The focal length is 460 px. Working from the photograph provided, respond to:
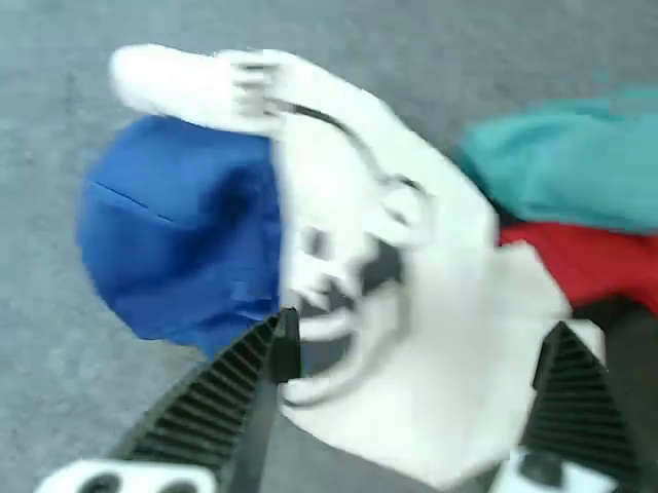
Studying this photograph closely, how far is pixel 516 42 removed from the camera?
292 millimetres

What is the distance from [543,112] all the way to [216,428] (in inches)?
8.76

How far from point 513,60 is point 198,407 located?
28.6 centimetres

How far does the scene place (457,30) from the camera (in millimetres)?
294

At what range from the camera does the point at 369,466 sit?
0.860 feet

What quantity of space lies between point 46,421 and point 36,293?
75 millimetres

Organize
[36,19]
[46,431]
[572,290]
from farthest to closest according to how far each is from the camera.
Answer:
1. [36,19]
2. [46,431]
3. [572,290]

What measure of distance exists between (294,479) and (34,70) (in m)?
0.297

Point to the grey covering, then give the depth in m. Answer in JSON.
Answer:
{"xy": [411, 41], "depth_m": 0.294}

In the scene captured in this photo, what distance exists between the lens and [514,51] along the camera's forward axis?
0.956 ft

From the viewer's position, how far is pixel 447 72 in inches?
11.44

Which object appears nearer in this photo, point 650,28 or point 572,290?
point 572,290

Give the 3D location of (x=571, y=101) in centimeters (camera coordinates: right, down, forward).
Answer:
(15.0, -9.0, 28.7)

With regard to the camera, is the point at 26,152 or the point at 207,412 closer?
the point at 207,412

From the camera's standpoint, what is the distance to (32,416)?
0.888 ft

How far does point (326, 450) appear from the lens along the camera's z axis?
0.865 ft

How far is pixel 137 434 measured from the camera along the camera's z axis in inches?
3.25

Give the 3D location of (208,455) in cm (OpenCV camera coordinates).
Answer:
(-2.1, 3.7, 8.2)
